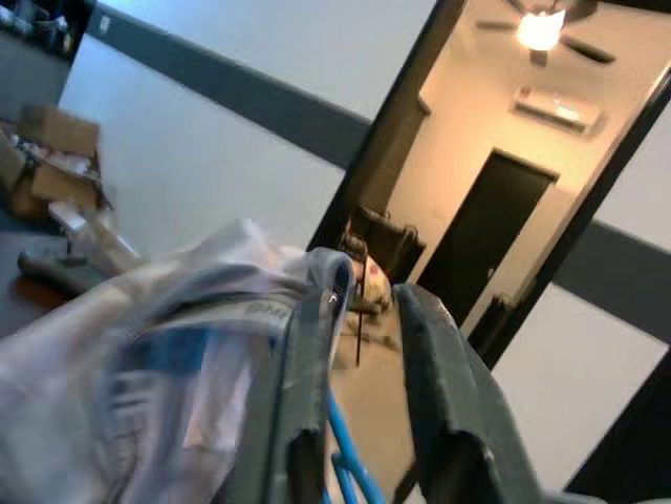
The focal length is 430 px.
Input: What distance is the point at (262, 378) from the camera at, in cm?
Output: Roughly 7.4 centimeters.
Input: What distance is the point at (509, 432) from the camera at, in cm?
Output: Roughly 6.5 centimeters.
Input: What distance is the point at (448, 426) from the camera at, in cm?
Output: Roughly 6.5 centimeters.
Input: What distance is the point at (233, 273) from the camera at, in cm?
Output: Roughly 12.9 centimeters.
